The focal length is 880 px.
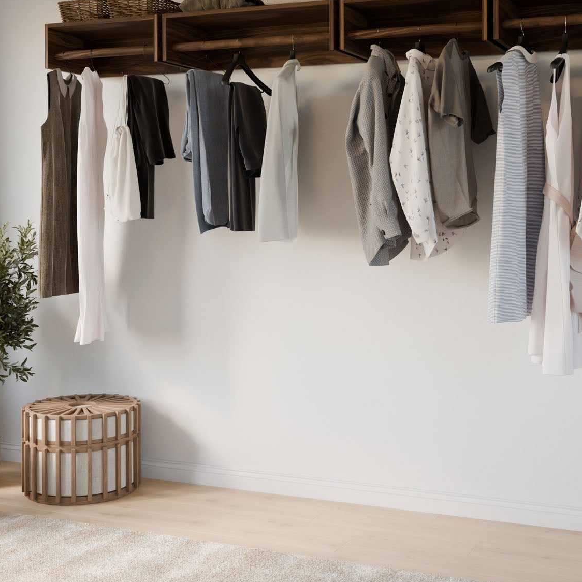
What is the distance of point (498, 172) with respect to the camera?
2.83 metres

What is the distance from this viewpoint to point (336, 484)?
3.65 m

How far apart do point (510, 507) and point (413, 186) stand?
1314 millimetres

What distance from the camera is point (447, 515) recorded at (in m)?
3.45

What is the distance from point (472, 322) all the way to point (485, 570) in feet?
3.00

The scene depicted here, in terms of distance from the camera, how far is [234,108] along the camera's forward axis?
3.32m

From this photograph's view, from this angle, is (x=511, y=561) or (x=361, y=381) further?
(x=361, y=381)

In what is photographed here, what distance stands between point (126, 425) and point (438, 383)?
129 cm

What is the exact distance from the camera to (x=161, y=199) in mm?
3883

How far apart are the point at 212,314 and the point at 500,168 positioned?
5.01ft

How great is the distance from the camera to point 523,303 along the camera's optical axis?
283cm

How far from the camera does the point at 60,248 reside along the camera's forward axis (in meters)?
3.79

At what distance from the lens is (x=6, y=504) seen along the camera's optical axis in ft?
12.2

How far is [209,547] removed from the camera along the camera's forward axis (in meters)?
3.16

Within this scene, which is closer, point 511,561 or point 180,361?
point 511,561

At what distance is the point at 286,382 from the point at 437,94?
56.0 inches

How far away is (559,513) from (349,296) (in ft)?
3.77

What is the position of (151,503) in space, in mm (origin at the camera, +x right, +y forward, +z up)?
(-549, 3666, -844)

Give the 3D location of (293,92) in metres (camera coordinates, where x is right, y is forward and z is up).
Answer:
(0.01, 3.31, 0.75)

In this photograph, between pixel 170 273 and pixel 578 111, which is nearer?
pixel 578 111

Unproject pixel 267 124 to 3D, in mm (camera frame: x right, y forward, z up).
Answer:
(-88, 3337, 637)
